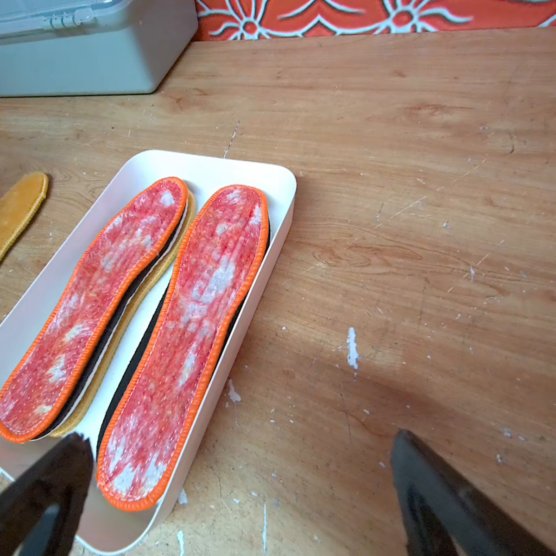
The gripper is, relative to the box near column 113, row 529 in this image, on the right.
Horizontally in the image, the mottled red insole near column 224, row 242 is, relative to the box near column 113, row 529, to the right.
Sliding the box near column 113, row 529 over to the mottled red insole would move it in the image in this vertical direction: up.
